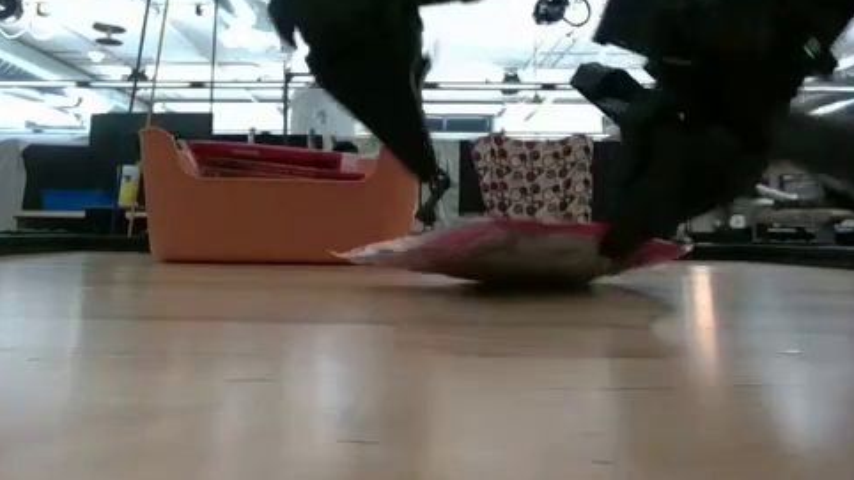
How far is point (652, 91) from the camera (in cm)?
31.3
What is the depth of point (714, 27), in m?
0.243
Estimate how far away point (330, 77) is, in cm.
28.9
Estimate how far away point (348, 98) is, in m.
0.303
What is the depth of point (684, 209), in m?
0.302
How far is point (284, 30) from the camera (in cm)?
24.2
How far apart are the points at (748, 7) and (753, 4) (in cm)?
0.3
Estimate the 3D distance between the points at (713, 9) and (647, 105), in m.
0.083
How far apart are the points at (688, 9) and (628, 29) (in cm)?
2.9
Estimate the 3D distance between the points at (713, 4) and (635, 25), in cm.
3.4
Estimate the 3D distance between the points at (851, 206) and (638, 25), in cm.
11.1
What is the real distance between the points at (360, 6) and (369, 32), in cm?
4.4
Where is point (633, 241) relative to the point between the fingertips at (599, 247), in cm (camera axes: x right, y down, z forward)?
1.6, -0.4, -0.6
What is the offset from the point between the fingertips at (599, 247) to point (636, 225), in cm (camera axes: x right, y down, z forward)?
1.5, -1.3, -1.2
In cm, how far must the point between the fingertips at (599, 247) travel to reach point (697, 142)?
8.0
